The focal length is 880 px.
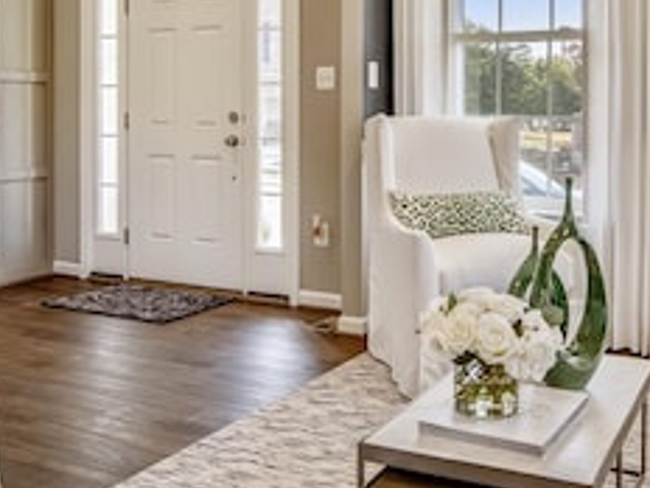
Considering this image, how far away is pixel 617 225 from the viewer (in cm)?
403

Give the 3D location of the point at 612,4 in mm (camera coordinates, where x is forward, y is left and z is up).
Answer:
(3948, -1344, 1119)

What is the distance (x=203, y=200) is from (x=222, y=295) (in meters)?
0.60

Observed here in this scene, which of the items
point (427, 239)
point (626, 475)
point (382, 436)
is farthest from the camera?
point (427, 239)

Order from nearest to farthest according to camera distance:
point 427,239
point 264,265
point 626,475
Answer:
point 626,475 < point 427,239 < point 264,265

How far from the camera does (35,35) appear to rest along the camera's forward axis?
578 cm

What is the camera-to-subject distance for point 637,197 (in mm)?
3982

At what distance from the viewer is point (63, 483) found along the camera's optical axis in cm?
283

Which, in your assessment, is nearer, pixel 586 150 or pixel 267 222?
pixel 586 150

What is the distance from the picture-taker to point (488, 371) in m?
1.84

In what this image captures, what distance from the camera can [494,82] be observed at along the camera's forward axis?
4.49 metres

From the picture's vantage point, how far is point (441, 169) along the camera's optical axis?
413 centimetres

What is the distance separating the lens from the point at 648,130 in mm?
3918

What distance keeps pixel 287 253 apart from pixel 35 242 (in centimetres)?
183

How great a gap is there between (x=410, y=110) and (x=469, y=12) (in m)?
0.61

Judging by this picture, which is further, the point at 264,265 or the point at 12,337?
the point at 264,265

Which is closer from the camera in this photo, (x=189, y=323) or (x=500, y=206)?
(x=500, y=206)

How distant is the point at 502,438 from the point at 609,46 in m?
2.77

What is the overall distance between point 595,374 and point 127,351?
2.58 meters

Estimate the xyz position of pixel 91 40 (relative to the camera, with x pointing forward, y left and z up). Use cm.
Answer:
(572, 150, 132)

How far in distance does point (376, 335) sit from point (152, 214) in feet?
7.35

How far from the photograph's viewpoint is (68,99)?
5.86 m

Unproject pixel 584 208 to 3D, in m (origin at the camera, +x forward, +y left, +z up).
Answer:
(4.17, -1.25, 0.17)
